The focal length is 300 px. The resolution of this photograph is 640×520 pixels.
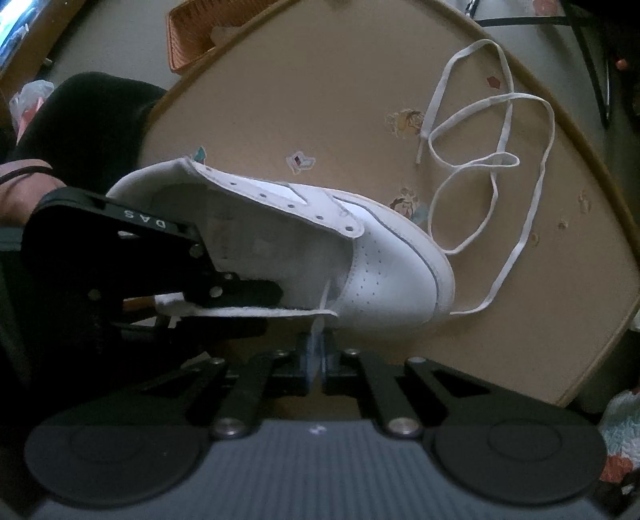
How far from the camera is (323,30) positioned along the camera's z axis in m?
0.213

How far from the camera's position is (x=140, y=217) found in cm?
11.3

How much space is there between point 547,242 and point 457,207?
0.089 meters

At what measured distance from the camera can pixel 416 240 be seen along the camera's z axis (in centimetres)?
17.1

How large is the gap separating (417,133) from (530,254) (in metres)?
0.133

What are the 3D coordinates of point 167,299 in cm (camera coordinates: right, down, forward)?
(-8.6, 1.8, 15.6)

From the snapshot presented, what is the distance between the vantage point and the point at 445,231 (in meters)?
0.206

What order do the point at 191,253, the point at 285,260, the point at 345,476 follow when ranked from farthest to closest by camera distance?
the point at 285,260 > the point at 191,253 > the point at 345,476

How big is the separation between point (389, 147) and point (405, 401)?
19.4 cm

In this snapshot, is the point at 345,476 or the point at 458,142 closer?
the point at 345,476

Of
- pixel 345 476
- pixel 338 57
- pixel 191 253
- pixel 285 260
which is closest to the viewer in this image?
pixel 345 476

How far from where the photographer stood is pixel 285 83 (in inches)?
8.70

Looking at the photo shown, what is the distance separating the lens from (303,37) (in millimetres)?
216

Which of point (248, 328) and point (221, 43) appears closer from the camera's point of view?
point (248, 328)

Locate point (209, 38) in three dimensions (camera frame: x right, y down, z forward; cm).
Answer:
(-33.3, -71.3, 66.8)

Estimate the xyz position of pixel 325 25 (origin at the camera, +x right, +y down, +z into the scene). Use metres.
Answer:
(0.008, -0.231, 0.212)

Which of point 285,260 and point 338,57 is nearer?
point 285,260

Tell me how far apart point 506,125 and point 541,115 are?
0.049 m

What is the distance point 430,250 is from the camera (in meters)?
0.170

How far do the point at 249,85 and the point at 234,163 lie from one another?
78mm

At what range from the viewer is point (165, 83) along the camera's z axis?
0.773 meters

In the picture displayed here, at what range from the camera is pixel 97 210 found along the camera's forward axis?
0.094 meters

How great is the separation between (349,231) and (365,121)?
11.0 centimetres
